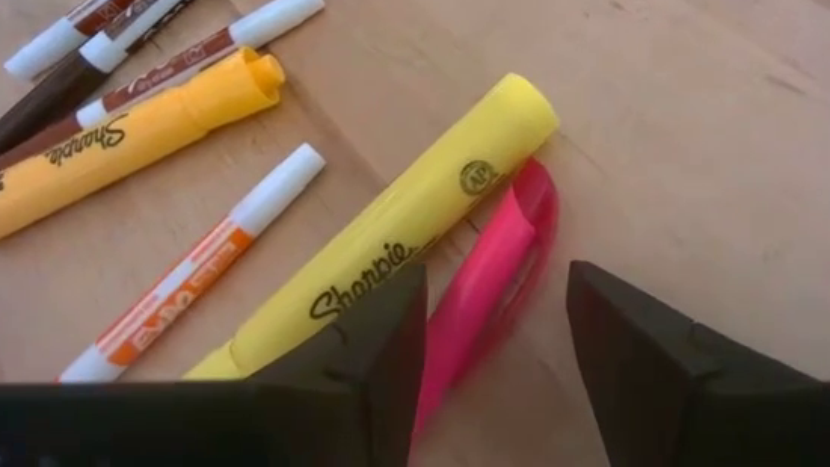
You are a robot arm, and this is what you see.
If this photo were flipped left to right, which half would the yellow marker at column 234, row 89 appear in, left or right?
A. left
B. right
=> B
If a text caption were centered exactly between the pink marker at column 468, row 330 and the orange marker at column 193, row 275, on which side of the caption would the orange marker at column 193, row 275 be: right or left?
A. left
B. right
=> A
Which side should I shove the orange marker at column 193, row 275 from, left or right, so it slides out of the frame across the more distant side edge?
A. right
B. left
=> B
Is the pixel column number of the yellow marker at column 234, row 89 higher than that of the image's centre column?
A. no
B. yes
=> A
